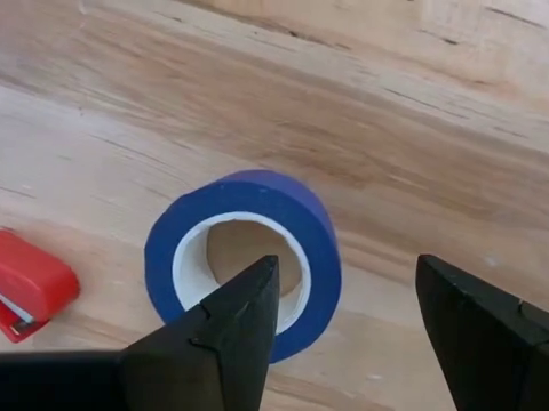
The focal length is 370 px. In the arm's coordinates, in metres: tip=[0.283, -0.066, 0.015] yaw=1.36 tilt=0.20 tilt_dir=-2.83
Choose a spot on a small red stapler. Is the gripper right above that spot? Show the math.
Small red stapler: pixel (5, 283)
Going straight down, the gripper lands at: (355, 241)
Offset right in the image: about -0.124 m
Offset up in the image: about -0.013 m
Image right, in the arm's axes = (cos(yaw), sin(yaw)) = (cos(1.36), sin(1.36)) = (0.209, 0.978)
Image up, in the arm's axes = (-sin(yaw), cos(yaw)) = (-0.978, 0.209)
Move = offset right * image right + offset up * image up = -0.124 * (0.209, 0.978) + (-0.013) * (-0.978, 0.209) = (-0.013, -0.124) m
Target = tip + move = (0.283, -0.066) + (-0.013, -0.124) = (0.270, -0.190) m
Distance to move = sqrt((-0.013)^2 + (-0.124)^2) = 0.125 m
Lined up (within 0.02 m)? 0.125 >= 0.02, so no
